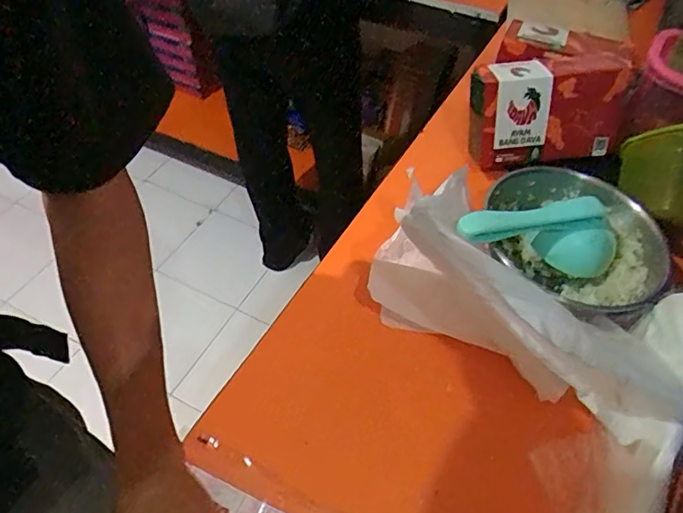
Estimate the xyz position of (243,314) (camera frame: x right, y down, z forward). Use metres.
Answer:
(-0.303, 0.180, 1.581)

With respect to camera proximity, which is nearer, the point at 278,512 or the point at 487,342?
the point at 278,512

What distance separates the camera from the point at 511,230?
1.683 feet

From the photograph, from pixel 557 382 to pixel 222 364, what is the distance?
1.303 metres

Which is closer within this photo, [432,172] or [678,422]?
[678,422]

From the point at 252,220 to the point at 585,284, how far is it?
145.1 centimetres

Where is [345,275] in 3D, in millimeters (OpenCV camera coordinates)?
(5, 21, 562)

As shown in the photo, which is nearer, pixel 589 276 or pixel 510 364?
pixel 510 364

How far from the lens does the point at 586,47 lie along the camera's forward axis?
792mm

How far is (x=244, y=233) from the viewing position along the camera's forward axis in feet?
6.040

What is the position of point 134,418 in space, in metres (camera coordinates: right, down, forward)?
(-0.160, 0.125, 0.393)

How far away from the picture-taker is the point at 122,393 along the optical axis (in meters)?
0.394

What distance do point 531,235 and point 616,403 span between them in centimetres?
20.2

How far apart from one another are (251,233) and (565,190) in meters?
1.364

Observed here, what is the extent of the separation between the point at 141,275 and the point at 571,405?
389 millimetres

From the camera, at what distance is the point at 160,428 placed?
0.403m

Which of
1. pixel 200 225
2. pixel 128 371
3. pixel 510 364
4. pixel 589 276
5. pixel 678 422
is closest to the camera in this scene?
pixel 678 422

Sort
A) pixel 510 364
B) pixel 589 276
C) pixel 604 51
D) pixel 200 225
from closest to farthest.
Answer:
pixel 510 364 → pixel 589 276 → pixel 604 51 → pixel 200 225

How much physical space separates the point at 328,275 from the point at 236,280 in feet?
4.273

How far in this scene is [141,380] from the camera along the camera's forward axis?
0.403m

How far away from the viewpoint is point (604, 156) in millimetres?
647

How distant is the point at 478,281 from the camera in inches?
14.45

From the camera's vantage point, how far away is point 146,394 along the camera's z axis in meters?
0.403
